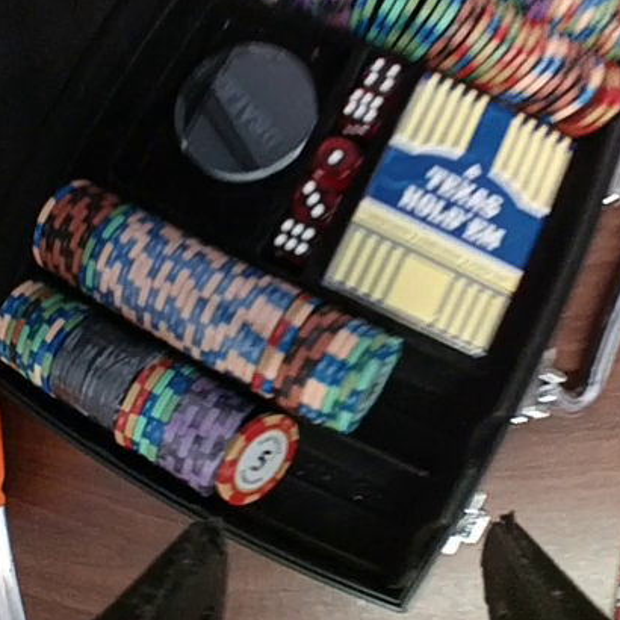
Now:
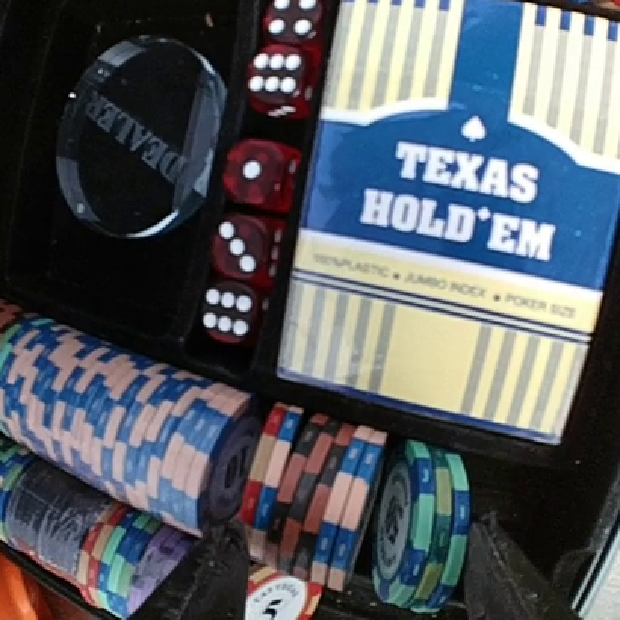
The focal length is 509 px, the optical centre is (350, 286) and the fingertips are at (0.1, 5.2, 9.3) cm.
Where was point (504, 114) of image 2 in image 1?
[492, 167]
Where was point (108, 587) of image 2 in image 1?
[151, 413]
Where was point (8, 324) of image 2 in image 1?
[118, 203]
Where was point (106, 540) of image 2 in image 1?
[158, 377]
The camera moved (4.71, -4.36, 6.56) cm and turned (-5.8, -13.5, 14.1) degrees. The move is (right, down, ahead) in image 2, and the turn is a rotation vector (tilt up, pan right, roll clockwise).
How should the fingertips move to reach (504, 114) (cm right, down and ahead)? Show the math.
In image 1: (492, 167)
Lens distortion: large, but it has little effect on this depth
With the camera's turn undone = (492, 167) rotated by (5.8, 13.5, -14.1) degrees = (593, 45)
Parallax in x = 593 − 504 = 89 px
Pixels from centre = 593 − 350 = 243 px
Depth = (focal length × move right − pixels from centre × move ahead) ÷ parallax = (509 × 4.71 − 243 × 6.56) ÷ 89 = (2397.39 − 1594.08) ÷ 89 = 803.31 ÷ 89 = 9.0 cm
Right of the camera ≈ 3.0 cm
Down from the camera ≈ -3.3 cm
From the fingertips = (right, down, depth) − fingertips = (3.0, -3.3, 9.0) − (0.1, 5.2, 9.3) = (2.9, -8.5, -0.3) cm
Between the fingers? no
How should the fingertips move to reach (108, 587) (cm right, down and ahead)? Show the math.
In image 1: (151, 413)
Lens distortion: too large to triangulate
Estimated depth ≈ 11.0 cm
Right of the camera ≈ -6.5 cm
Down from the camera ≈ 8.1 cm
From the fingertips = (right, down, depth) − fingertips = (-6.5, 8.1, 11.0) − (0.1, 5.2, 9.3) = (-6.6, 2.9, 1.7) cm
Between the fingers? no
